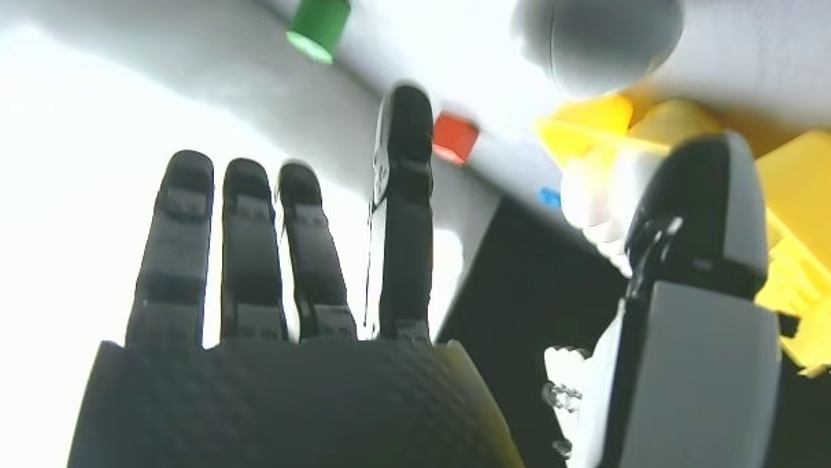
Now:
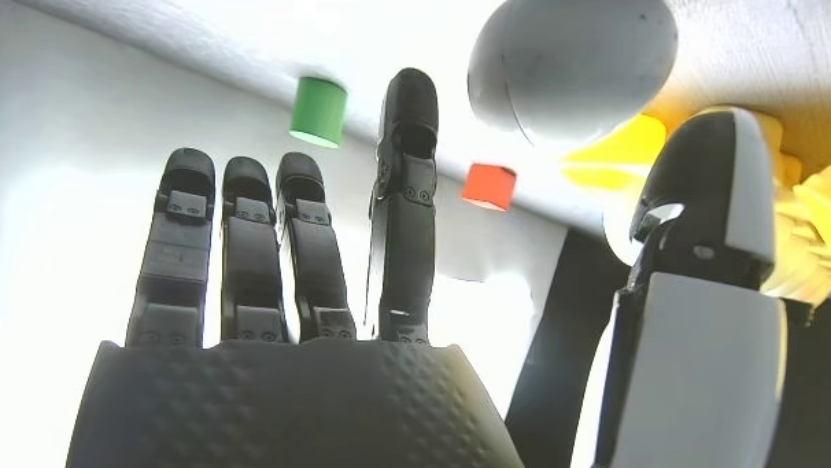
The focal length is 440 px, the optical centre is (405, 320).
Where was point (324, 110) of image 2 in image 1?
[326, 24]
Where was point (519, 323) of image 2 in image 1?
[447, 276]
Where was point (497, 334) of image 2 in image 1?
hidden
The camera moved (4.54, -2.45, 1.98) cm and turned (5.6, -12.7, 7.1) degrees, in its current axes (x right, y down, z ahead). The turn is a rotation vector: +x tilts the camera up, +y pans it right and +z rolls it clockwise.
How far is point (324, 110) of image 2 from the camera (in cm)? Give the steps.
Match in image 1: (326, 24)
Lens distortion: too large to triangulate
Depth by eye ~ 29.3 cm
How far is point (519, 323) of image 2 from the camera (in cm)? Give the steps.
Match in image 1: (447, 276)
Lens distortion: small
With the camera's turn undone = (447, 276) rotated by (-5.6, 12.7, -7.1) degrees = (545, 307)
Parallax in x = 545 - 519 = 26 px
Pixels from centre = 545 - 405 = 140 px
Depth = (focal length * move right - pixels from centre * move ahead) / parallax = (440 * 4.54 - 140 * 1.98) / 26 = (1997.6 - 277.2) / 26 = 1720.4 / 26 = 66.2 cm
